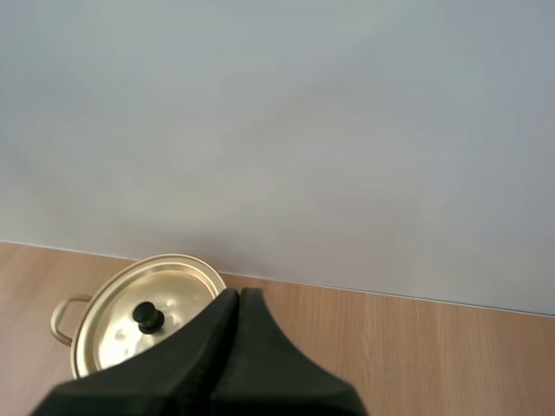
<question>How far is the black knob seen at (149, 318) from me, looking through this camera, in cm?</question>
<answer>34.6 cm.</answer>
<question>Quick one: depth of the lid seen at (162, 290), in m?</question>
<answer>0.395 m.</answer>
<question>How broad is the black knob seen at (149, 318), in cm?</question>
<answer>3.4 cm.</answer>
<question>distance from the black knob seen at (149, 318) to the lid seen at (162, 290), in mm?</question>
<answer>52 mm.</answer>
